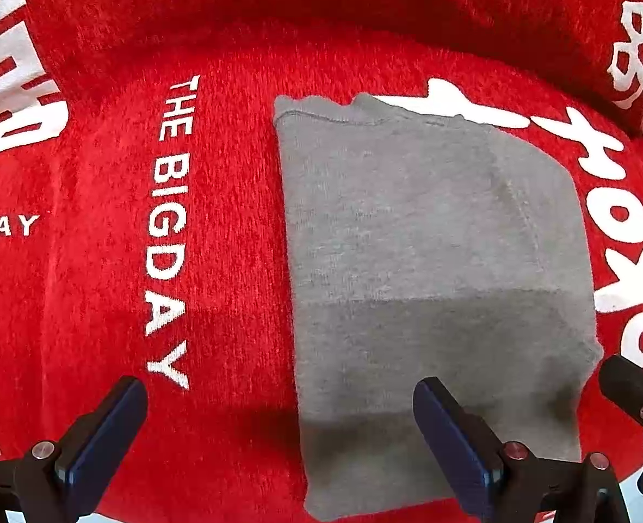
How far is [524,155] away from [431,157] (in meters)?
0.086

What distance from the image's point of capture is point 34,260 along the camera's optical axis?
26.2 cm

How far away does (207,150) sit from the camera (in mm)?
271

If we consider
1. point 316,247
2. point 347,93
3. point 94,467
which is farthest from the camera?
point 347,93

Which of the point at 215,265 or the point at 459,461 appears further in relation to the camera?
the point at 215,265

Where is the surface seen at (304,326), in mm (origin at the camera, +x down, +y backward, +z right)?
(37, -190, -9)

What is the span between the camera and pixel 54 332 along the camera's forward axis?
9.37 inches

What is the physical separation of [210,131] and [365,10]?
19.9 cm

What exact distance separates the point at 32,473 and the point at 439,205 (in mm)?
232

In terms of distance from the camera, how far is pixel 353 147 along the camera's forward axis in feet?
0.748

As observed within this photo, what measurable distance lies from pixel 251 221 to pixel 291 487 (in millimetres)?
201

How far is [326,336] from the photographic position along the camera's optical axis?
186 millimetres

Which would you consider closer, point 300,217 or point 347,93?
point 300,217

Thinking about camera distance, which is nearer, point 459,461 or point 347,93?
point 459,461

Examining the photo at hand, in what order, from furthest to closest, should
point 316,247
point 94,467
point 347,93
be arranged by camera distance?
point 347,93 > point 316,247 > point 94,467

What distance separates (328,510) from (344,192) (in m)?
0.204

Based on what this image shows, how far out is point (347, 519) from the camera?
0.663 ft

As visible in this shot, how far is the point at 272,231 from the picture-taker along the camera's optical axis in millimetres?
246

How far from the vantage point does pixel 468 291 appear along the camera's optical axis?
0.188 metres

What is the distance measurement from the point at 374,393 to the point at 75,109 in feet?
1.499

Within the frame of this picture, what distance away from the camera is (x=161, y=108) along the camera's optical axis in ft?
0.965

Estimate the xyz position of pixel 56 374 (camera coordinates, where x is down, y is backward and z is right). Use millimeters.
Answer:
(103, -227, -242)

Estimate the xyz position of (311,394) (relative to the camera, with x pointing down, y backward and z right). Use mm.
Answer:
(75, -181, -4)
